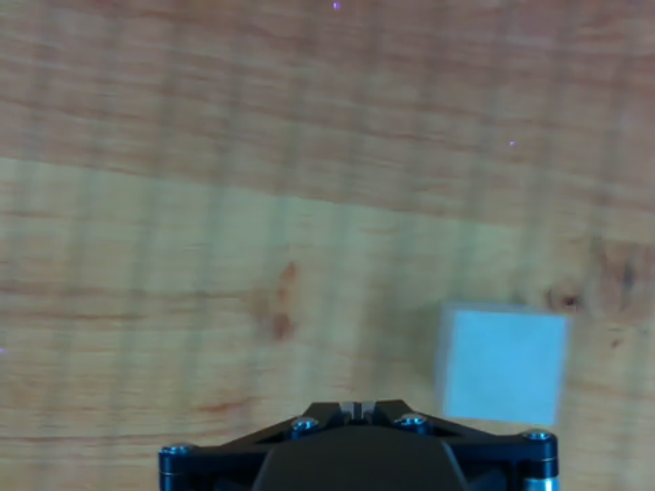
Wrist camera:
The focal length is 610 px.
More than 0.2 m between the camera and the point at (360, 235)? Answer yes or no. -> yes
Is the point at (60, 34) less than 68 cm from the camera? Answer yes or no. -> yes
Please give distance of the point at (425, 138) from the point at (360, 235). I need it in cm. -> Looks like 7.4 cm.
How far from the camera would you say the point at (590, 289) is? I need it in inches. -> Its depth is about 15.2 in.
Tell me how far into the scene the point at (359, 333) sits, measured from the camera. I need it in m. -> Approximately 0.393 m.
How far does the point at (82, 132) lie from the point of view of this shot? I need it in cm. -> 40.2 cm.
